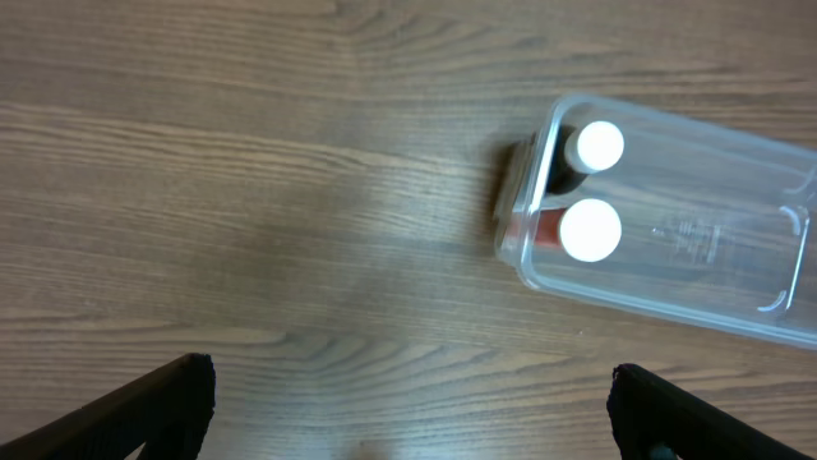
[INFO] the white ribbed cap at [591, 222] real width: 0.034 m
